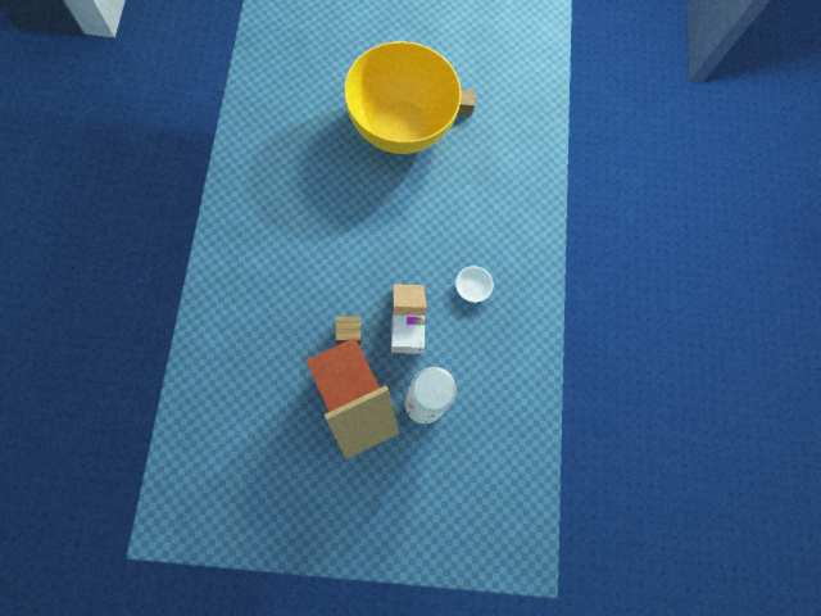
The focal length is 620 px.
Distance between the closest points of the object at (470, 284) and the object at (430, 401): 12.9 cm
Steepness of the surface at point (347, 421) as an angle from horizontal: 73°
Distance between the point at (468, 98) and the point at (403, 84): 10.2 cm
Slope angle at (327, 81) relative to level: 0°
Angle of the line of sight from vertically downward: 17°
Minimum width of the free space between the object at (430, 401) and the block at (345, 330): 9.2 cm
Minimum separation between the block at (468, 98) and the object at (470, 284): 25.6 cm
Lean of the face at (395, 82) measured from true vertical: 40°
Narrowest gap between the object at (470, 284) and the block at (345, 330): 14.2 cm
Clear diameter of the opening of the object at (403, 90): 16.0 cm
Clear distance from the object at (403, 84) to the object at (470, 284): 18.0 cm
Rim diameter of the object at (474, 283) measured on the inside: 5.0 cm
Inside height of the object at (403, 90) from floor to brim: 8.1 cm
